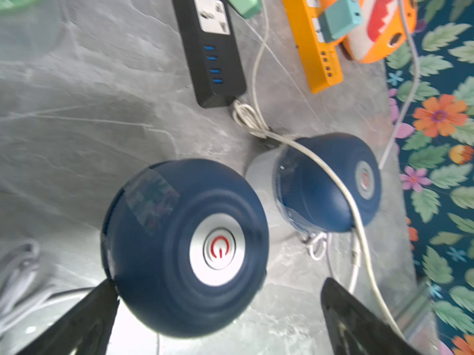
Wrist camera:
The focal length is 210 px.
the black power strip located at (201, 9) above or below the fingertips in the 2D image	above
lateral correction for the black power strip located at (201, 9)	left
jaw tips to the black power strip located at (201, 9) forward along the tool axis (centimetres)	18.5
